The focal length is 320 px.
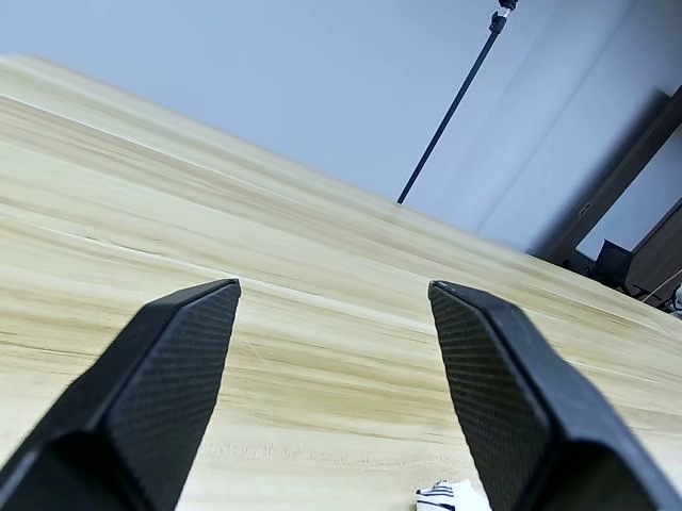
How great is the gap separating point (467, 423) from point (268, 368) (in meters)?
0.183

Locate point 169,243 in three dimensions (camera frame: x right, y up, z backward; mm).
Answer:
(-163, 28, -307)

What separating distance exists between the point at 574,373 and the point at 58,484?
0.081m

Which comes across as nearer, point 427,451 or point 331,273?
point 427,451

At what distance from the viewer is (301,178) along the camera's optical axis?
676 millimetres

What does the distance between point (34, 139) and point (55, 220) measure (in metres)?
0.172

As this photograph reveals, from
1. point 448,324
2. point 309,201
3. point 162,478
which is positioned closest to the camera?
point 162,478

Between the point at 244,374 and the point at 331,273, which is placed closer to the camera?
the point at 244,374

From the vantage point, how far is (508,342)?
6.2 centimetres

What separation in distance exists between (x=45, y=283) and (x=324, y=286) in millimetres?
231

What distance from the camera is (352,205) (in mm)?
671

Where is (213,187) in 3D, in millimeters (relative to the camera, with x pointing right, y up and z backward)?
(-180, 119, -451)

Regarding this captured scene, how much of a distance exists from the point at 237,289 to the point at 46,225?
0.260 meters

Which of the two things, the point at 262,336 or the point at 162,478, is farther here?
the point at 262,336

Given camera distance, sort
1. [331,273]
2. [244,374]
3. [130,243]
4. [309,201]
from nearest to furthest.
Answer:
[244,374]
[130,243]
[331,273]
[309,201]

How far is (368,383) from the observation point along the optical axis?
0.875 feet

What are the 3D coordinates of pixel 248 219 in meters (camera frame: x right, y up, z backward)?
(-0.121, 0.069, -0.419)

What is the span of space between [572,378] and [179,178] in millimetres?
477

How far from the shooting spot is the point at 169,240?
1.022ft

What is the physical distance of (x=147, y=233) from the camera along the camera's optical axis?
305 mm

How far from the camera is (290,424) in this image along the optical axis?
207mm

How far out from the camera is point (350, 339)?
30.4 centimetres

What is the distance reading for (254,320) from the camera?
10.62 inches
